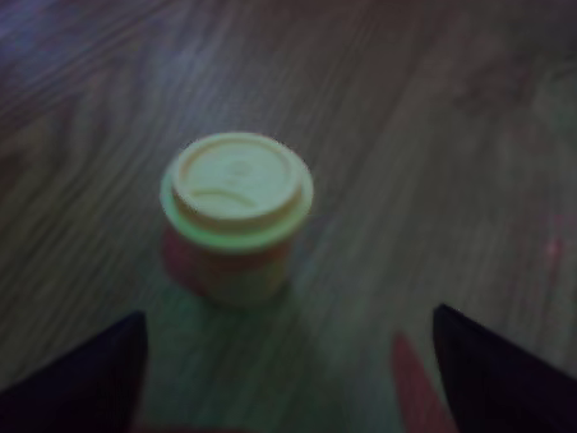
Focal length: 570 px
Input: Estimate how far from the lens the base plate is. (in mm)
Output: I don't see any base plate in this image.
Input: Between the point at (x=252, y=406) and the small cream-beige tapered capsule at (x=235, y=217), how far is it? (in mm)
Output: ~49 mm
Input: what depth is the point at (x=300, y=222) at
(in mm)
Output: About 134 mm.
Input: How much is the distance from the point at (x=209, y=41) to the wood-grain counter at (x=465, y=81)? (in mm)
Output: Around 106 mm, point to point.
